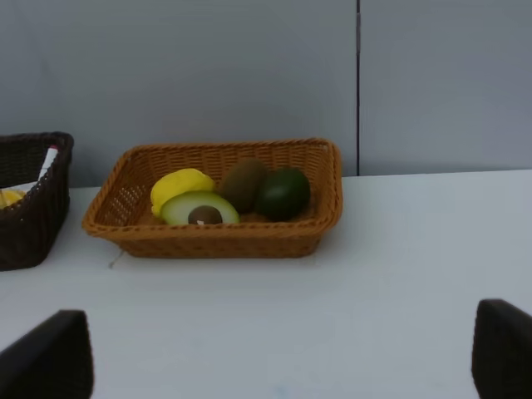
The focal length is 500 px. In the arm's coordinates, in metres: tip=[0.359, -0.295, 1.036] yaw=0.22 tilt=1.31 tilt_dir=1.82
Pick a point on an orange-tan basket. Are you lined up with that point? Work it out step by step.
Orange-tan basket: at (217, 236)
Going straight down, the gripper lands: below the picture
Error right in the picture ≈ -0.069 m
Error up in the picture ≈ 0.319 m
Picture right, in the arm's axes = (cos(yaw), sin(yaw)) = (cos(0.22), sin(0.22)) = (0.976, 0.218)
Picture up, in the arm's axes = (-sin(yaw), cos(yaw)) = (-0.218, 0.976)
Move = error right × picture right + error up × picture up = -0.069 × (0.976, 0.218) + 0.319 × (-0.218, 0.976) = (-0.137, 0.296) m
New position = tip + move = (0.359, -0.295) + (-0.137, 0.296) = (0.222, 0.001) m
Distance to move = √((-0.137)² + 0.296²) = 0.326 m
Lined up (within 0.02 m)? 0.326 ≥ 0.02, so no
